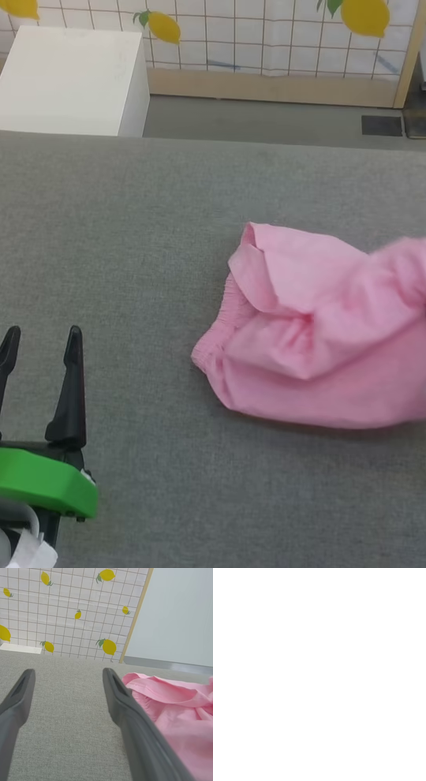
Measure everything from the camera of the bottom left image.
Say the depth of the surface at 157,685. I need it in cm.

29.1 centimeters.

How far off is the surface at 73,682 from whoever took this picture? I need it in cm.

32.3 centimeters.

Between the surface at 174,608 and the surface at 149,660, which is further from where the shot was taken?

The surface at 149,660.

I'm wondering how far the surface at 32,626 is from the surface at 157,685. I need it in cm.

71.8 centimeters.

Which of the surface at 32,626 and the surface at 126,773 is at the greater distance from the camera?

The surface at 32,626.

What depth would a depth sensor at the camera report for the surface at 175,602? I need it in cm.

103.5 centimeters.

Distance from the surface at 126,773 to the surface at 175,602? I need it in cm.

103.8 centimeters.

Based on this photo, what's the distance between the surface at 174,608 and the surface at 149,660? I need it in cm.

35.5 centimeters.

